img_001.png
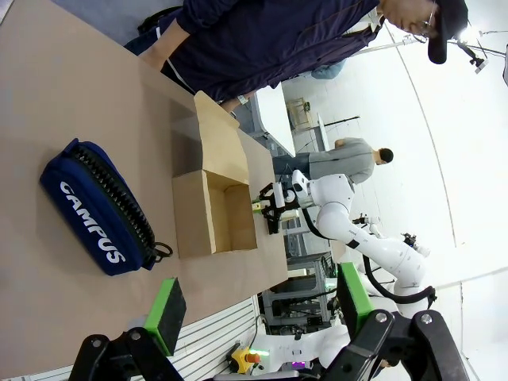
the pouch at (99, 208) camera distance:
332 mm.
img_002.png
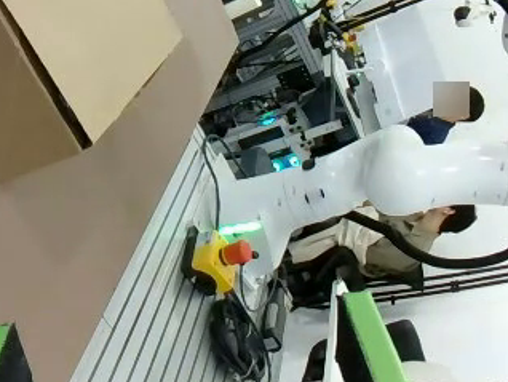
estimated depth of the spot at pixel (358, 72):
2691 mm.
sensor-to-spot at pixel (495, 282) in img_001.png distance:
3038 mm.
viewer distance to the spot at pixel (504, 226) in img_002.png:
3336 mm.
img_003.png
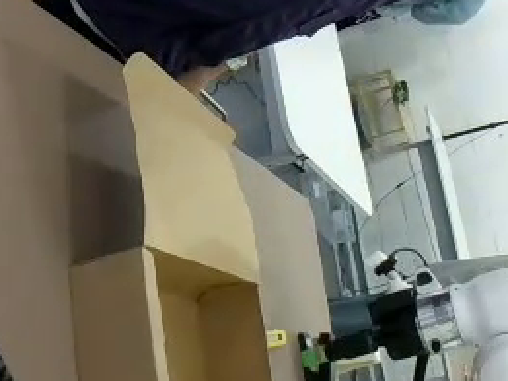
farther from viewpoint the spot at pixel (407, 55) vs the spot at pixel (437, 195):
The spot at pixel (407, 55).
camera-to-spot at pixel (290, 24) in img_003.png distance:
866 mm.
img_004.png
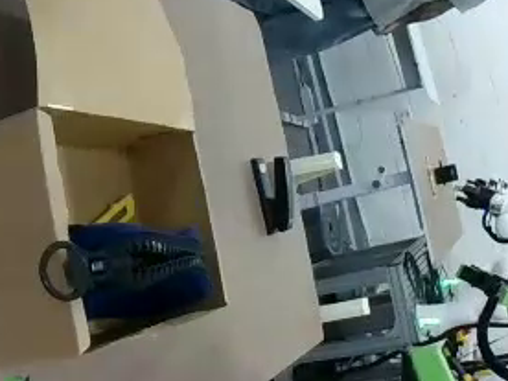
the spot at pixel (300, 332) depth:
1056 mm.
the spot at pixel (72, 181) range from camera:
610 mm.
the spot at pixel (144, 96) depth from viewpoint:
594 mm.
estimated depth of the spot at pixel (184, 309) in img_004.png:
620 mm.
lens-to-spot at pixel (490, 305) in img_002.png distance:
2729 mm.
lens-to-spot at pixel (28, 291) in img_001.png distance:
278 mm.
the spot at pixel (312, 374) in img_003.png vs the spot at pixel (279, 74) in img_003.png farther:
The spot at pixel (279, 74) in img_003.png.
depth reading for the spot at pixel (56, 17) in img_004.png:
493 mm.
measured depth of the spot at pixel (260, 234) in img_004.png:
988 mm.
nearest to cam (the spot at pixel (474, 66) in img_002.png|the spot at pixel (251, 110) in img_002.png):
The spot at pixel (251, 110) in img_002.png.
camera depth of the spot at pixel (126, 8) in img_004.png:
599 mm.
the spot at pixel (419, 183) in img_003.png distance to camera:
4420 mm.
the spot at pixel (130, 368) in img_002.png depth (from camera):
727 mm.
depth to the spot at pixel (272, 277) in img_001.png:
1070 mm.
